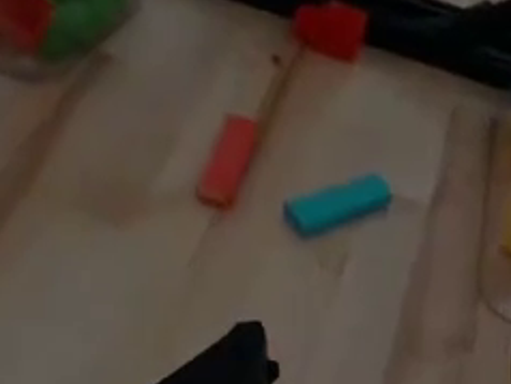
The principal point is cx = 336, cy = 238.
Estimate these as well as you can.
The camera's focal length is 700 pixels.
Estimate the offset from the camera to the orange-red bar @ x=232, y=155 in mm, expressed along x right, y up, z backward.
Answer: [-70, 57, -479]
